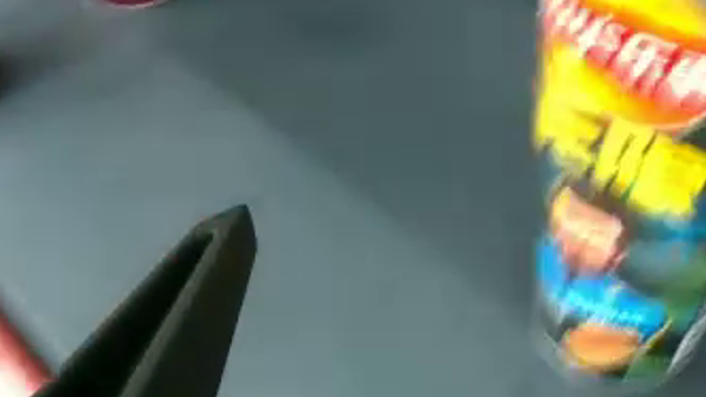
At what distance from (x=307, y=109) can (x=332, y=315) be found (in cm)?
12.2

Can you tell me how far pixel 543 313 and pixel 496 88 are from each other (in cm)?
14.6

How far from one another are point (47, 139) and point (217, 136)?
3.40 inches

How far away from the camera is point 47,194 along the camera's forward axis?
364 mm

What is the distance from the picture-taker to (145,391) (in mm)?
88

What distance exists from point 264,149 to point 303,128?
0.022 meters

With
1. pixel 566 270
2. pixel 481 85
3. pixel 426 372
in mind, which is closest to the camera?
pixel 566 270

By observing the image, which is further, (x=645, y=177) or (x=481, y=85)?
(x=481, y=85)

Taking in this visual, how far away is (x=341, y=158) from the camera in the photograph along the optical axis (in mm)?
353

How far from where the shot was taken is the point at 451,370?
0.276 metres

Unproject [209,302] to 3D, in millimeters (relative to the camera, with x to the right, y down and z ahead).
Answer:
(-21, 16, 109)

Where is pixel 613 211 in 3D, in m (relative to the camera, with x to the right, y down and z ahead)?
(0.068, 0.003, 0.176)

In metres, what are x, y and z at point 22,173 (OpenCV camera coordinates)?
(-0.157, -0.011, 0.375)

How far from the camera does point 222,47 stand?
1.352 ft

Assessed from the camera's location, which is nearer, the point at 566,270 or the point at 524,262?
the point at 566,270

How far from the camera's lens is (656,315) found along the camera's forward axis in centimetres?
20.7

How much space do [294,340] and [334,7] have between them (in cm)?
21.2

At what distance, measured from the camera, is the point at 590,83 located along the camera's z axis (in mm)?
152

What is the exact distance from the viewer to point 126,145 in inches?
14.85

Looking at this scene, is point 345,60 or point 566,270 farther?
point 345,60

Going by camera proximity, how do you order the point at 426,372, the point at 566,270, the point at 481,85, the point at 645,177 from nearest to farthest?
the point at 645,177 → the point at 566,270 → the point at 426,372 → the point at 481,85

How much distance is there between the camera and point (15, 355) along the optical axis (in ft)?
1.026

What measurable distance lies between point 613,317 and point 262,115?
22.1 cm
